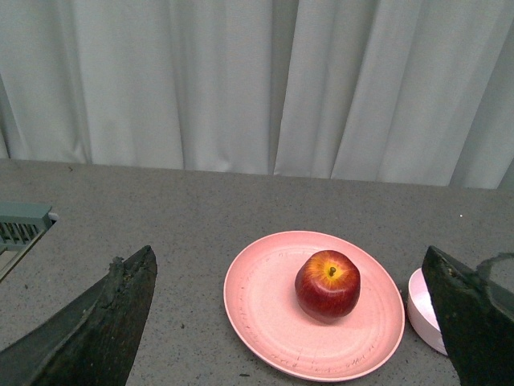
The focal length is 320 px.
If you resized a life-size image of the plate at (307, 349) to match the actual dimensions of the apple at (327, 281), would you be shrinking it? yes
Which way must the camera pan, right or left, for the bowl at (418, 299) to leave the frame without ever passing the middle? left
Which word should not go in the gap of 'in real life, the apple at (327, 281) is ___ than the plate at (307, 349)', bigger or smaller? bigger
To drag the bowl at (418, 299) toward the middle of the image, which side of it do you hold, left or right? left
